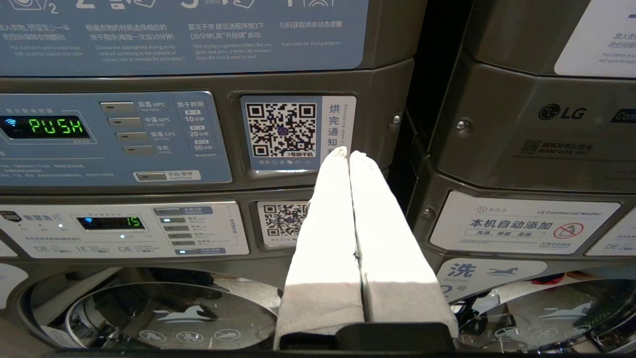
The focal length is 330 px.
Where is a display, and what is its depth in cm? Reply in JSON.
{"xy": [131, 222], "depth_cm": 37.6}
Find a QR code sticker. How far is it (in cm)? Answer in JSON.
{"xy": [281, 122], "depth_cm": 29.4}
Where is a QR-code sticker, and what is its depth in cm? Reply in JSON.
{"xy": [281, 214], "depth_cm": 38.5}
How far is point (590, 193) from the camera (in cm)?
35.5
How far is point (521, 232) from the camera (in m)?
0.410
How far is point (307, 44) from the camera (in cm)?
24.4
